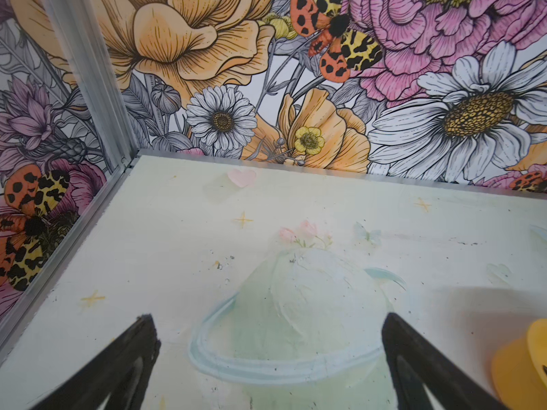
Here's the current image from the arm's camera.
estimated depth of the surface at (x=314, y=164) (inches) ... 19.2
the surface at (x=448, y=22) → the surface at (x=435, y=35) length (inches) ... 0.7
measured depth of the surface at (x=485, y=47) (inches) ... 13.2
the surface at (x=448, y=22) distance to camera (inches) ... 12.5
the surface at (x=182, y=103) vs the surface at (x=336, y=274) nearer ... surface at (x=336, y=274)
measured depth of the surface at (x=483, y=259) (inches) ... 14.3
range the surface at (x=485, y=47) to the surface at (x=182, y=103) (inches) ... 19.1
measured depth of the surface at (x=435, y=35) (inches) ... 12.9
